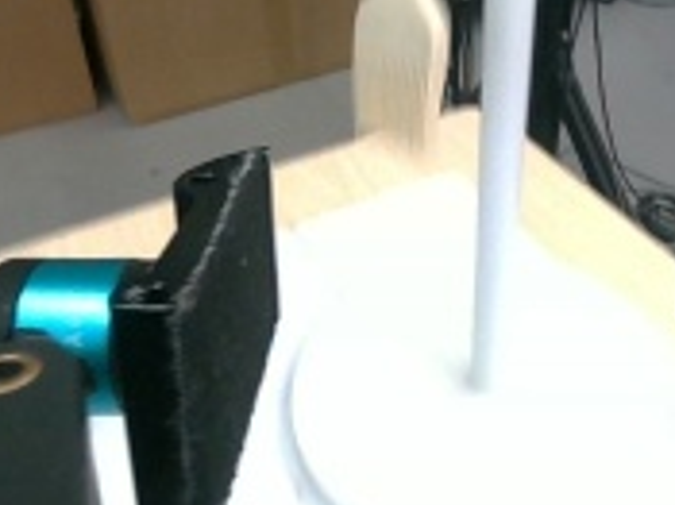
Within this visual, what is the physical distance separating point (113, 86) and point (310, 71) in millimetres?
482

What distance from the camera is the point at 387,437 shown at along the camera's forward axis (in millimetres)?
432

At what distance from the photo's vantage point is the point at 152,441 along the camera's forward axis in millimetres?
75

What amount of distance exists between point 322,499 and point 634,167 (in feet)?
4.95

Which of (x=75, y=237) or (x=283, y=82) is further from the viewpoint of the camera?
(x=283, y=82)

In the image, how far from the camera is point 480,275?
39.4 cm

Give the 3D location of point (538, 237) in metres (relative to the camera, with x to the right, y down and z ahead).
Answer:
(0.138, -0.011, 0.569)

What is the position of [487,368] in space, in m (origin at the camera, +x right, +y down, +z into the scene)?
(0.079, 0.059, 0.436)

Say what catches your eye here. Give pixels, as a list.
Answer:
- pole [507,52]

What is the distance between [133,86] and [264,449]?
159.0 centimetres

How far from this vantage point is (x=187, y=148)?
1883mm

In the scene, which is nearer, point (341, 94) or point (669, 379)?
point (669, 379)

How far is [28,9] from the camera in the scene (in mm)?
1807

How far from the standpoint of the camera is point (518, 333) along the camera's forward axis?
47.9 centimetres

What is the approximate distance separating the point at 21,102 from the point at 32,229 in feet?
1.28

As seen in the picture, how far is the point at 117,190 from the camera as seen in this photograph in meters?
1.78

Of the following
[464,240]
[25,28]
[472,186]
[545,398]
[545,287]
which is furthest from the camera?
[25,28]

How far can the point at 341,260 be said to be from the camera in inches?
21.92
